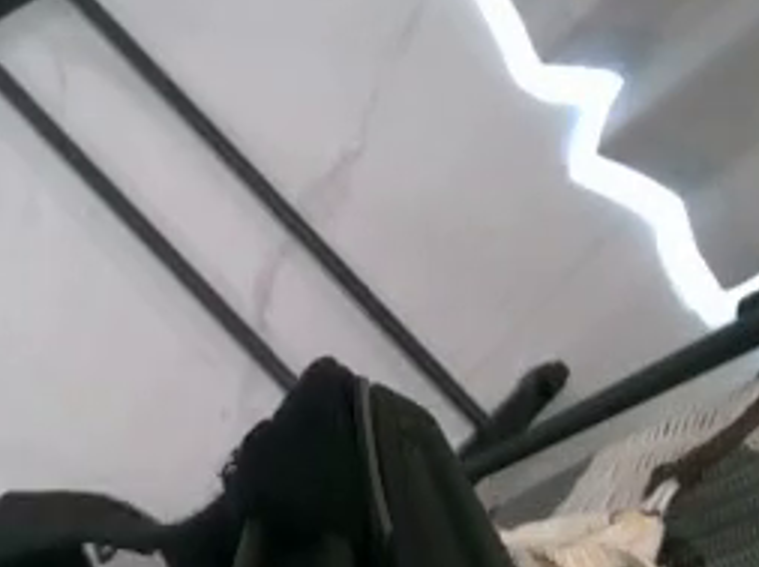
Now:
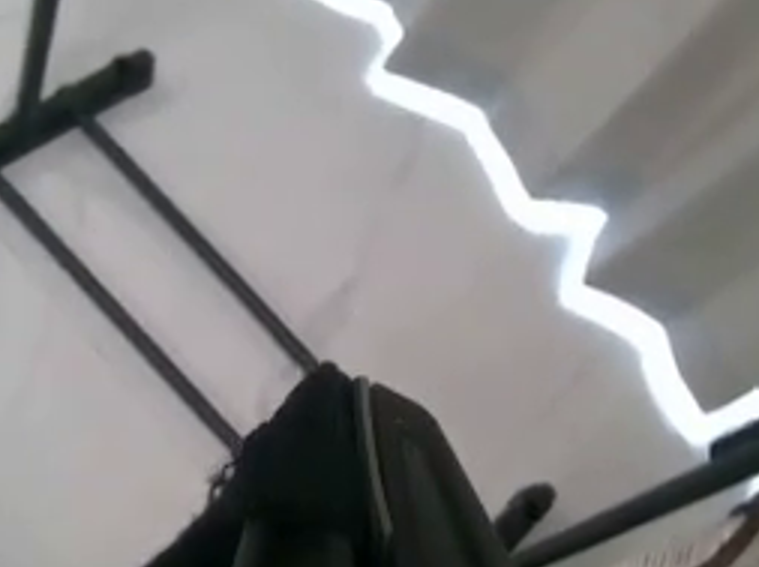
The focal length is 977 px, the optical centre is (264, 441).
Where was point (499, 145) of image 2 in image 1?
[509, 4]
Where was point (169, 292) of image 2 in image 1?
[159, 164]
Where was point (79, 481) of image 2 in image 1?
[70, 365]
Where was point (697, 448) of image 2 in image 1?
[716, 317]
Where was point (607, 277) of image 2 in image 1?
[621, 147]
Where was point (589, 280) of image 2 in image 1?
[602, 150]
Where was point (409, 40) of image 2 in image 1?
out of view
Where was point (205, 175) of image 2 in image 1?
[195, 38]
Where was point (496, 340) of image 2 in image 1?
[507, 212]
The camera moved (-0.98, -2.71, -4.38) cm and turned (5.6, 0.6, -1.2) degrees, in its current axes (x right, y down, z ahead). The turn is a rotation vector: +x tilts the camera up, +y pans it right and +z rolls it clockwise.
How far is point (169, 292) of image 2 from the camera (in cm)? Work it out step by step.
In image 1: (159, 164)
Lens distortion: small
Without the rotation = (159, 164) rotated by (-5.6, -0.6, 1.2) degrees = (156, 262)
Shift in y = 262 - 292 = -30 px
Pixels from centre = 262 - 441 = -179 px
Depth = (focal length × move down - pixels from centre × move ahead) / shift = (977 × (-2.71) - (-179) × (-4.38)) / (-30) = (-2647.67 - 784.02) / (-30) = -3431.69 / (-30) = 114.4 cm
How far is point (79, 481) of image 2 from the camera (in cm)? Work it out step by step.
In image 1: (70, 365)
Lens distortion: small
Without the rotation = (70, 365) rotated by (-5.6, -0.6, 1.2) degrees = (61, 456)
Shift in y = 456 - 481 = -25 px
Pixels from centre = 456 - 441 = 15 px
Depth = (focal length × move down - pixels from centre × move ahead) / shift = (977 × (-2.71) - 15 × (-4.38)) / (-25) = (-2647.67 - (-65.7)) / (-25) = -2581.97 / (-25) = 103.3 cm
